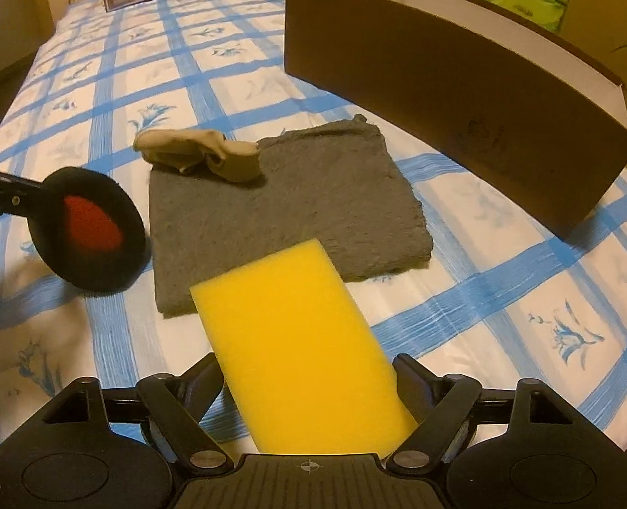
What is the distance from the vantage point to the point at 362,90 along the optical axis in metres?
0.31

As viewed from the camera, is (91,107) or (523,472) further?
(91,107)

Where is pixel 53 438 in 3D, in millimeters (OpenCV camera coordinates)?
(-54, 37, 49)

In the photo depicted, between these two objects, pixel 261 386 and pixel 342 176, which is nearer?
pixel 261 386

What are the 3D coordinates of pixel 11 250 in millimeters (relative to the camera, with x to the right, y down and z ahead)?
(-249, -8, 205)

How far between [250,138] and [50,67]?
0.51 metres

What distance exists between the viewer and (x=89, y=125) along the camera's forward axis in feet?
0.99

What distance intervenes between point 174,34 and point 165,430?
59.5 cm

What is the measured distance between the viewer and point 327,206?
0.754ft

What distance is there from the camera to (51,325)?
6.89 inches

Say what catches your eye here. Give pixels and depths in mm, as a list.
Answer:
- open brown box (449, 72): 234 mm
- grey cloth (301, 192): 237 mm
- rolled beige sock (199, 154): 232 mm
- yellow sponge (301, 345): 132 mm

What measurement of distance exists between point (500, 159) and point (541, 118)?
0.180 ft

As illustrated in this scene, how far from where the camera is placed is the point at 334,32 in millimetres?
281

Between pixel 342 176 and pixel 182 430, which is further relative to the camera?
pixel 342 176

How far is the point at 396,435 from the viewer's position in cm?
11.5

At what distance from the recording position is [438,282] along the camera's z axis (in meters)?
0.21

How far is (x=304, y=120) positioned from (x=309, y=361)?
239mm

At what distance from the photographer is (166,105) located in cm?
31.9
